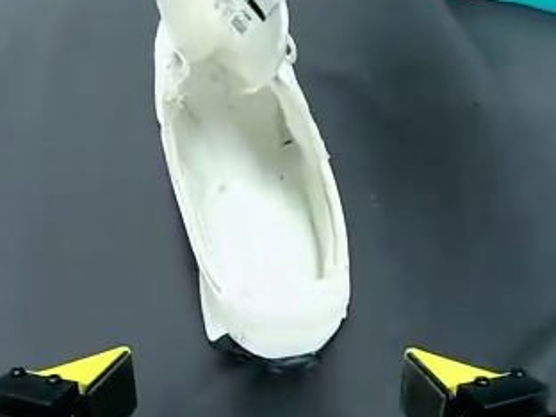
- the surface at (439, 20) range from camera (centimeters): 34
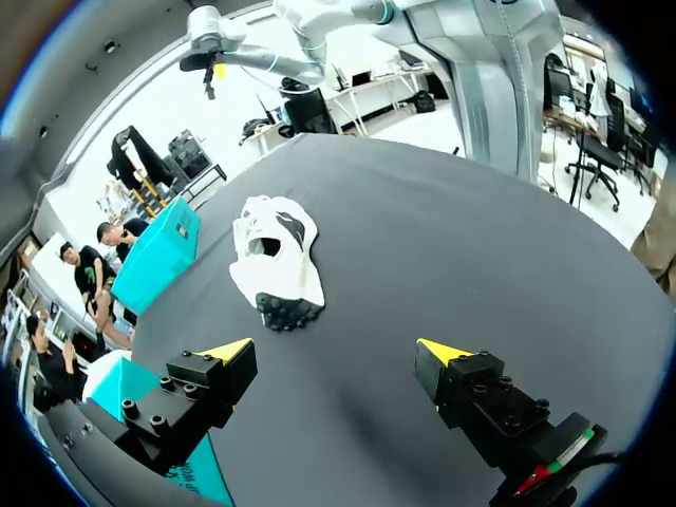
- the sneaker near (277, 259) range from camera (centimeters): 26
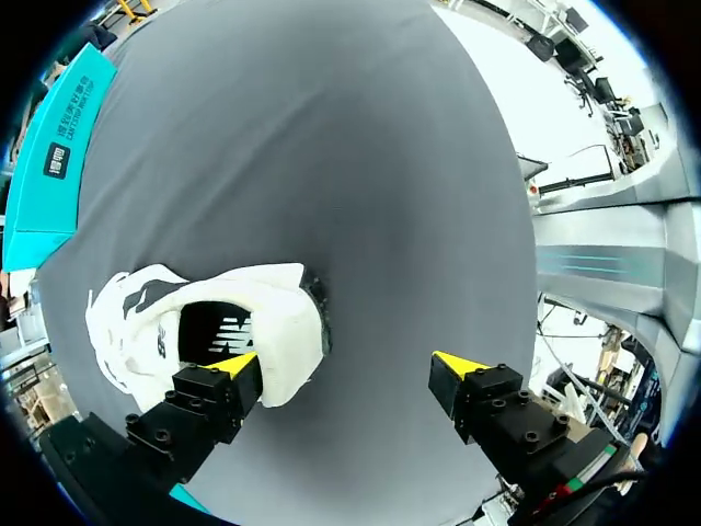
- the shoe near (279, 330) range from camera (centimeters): 10
